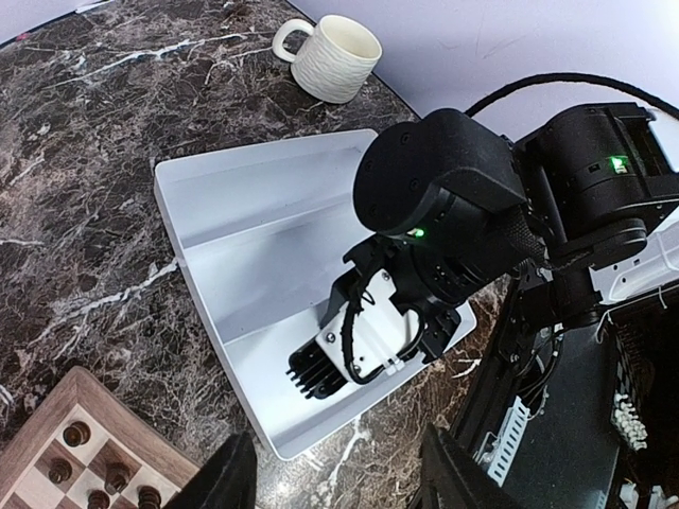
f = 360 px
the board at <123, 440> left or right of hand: left
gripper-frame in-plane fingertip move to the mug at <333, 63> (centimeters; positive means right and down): (-0.1, -13.9)
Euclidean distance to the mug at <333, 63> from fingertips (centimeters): 42.4
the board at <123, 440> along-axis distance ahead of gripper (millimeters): 73
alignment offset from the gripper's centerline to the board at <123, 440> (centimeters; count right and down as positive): (-15.0, 11.8)
